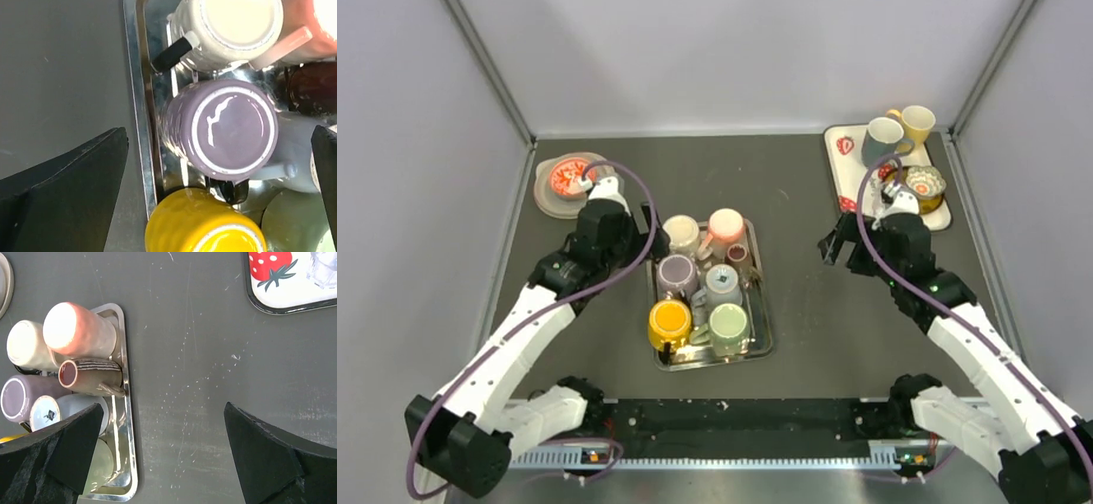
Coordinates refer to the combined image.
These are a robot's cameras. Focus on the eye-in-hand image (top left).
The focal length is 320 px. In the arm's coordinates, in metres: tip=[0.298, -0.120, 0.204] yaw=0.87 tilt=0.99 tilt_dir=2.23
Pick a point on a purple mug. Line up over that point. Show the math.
Purple mug: pixel (224, 126)
Going straight down, the gripper lands at: (176, 129)
Gap right in the picture ≈ 0.036 m
Gap up in the picture ≈ 0.003 m
Picture right, in the arm's axes = (cos(yaw), sin(yaw)) = (cos(0.87), sin(0.87)) = (0.645, 0.764)
Picture up, in the arm's axes = (-sin(yaw), cos(yaw)) = (-0.764, 0.645)
Move = gap right × picture right + gap up × picture up = 0.036 × (0.645, 0.764) + 0.003 × (-0.764, 0.645) = (0.021, 0.029) m
New position = tip + move = (0.298, -0.120) + (0.021, 0.029) = (0.319, -0.091) m
Distance to move = √(0.021² + 0.029²) = 0.036 m
Lined up before the move (within 0.02 m)? 0.036 ≥ 0.02, so no
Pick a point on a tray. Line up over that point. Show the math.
Tray: pixel (136, 44)
Going straight down, the gripper lands at: (176, 129)
Gap right in the picture ≈ -0.029 m
Gap up in the picture ≈ 0.081 m
Picture right, in the arm's axes = (cos(yaw), sin(yaw)) = (cos(0.87), sin(0.87)) = (0.645, 0.764)
Picture up, in the arm's axes = (-sin(yaw), cos(yaw)) = (-0.764, 0.645)
Move = gap right × picture right + gap up × picture up = -0.029 × (0.645, 0.764) + 0.081 × (-0.764, 0.645) = (-0.081, 0.030) m
New position = tip + move = (0.298, -0.120) + (-0.081, 0.030) = (0.217, -0.090) m
Distance to move = √((-0.081)² + 0.030²) = 0.086 m
Lined up before the move (within 0.02 m)? 0.086 ≥ 0.02, so no
